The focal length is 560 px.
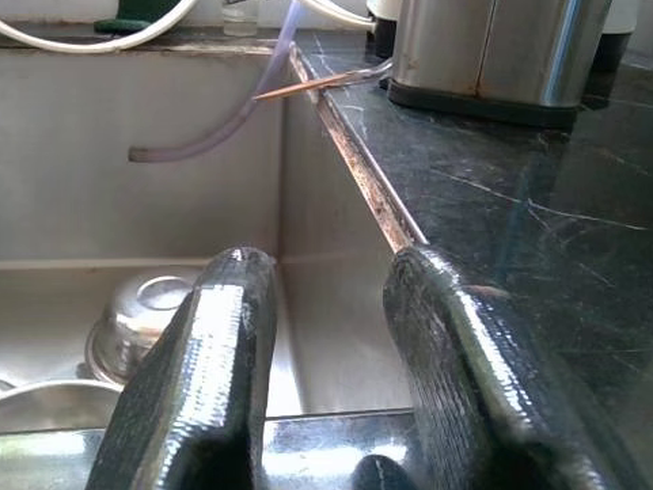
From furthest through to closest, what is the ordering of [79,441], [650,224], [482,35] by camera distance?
[482,35]
[650,224]
[79,441]

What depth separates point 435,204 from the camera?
211 millimetres

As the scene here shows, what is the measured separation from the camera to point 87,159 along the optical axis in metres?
0.51

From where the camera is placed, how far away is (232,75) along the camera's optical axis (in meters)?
0.49

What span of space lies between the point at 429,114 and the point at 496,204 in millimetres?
118

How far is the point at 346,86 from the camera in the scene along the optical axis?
36.0cm

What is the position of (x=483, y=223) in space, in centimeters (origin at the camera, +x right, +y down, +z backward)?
(5.6, -0.8, -20.0)

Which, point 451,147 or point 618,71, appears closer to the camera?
point 451,147

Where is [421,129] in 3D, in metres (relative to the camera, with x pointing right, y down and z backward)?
(0.050, -0.062, -0.293)

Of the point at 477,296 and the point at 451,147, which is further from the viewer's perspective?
the point at 451,147

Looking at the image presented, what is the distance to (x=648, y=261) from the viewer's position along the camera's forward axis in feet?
0.60

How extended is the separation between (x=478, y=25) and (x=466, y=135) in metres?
0.06

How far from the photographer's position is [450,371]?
2.86 inches

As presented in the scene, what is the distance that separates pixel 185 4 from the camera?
46.2 centimetres

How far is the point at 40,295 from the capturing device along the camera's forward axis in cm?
51.7

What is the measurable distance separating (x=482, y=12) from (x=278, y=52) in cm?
22.3

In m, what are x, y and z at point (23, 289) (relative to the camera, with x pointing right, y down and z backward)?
(-0.299, 0.044, -0.522)

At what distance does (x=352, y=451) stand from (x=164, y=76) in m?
0.45

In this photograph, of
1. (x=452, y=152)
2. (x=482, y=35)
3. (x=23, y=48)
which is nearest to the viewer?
(x=452, y=152)

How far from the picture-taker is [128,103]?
48.7 cm

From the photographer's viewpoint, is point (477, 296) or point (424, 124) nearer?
point (477, 296)

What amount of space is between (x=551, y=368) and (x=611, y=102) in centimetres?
35.6

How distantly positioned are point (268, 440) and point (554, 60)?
0.896 feet
